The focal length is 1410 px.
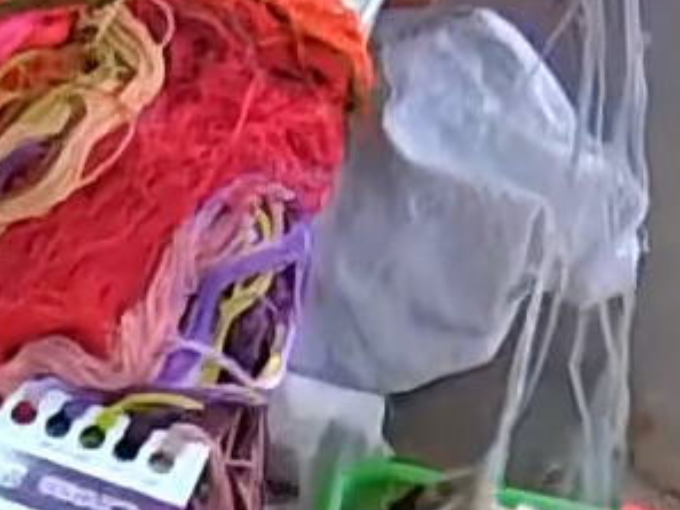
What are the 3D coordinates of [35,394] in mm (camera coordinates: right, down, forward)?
(-112, 51, 513)

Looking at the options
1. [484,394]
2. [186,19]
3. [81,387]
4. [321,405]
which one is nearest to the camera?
[81,387]

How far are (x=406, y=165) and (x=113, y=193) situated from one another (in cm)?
62.4

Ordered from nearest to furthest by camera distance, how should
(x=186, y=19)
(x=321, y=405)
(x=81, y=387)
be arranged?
1. (x=81, y=387)
2. (x=186, y=19)
3. (x=321, y=405)

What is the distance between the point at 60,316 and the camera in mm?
536

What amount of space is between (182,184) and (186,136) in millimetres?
42

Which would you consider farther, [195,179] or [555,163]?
[555,163]

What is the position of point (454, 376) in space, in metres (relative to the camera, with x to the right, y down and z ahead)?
(0.111, 0.119, 1.402)

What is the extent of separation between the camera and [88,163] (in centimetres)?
59.1

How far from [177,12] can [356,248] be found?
54.4cm

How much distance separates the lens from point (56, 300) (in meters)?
0.54

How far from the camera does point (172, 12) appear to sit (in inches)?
26.28

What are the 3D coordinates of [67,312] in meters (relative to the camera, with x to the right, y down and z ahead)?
(-0.105, 0.022, 0.539)

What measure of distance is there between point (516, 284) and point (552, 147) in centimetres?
12.3

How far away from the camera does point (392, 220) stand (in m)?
1.19

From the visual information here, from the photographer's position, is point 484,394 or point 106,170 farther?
point 484,394

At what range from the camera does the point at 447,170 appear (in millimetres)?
1191

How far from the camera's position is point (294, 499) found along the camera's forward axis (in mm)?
1205

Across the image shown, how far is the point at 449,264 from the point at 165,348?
71.0 cm

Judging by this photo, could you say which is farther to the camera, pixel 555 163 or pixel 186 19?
pixel 555 163

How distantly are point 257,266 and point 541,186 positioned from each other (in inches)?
25.77

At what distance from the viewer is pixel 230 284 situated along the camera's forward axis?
591mm

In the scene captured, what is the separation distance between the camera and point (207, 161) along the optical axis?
610mm
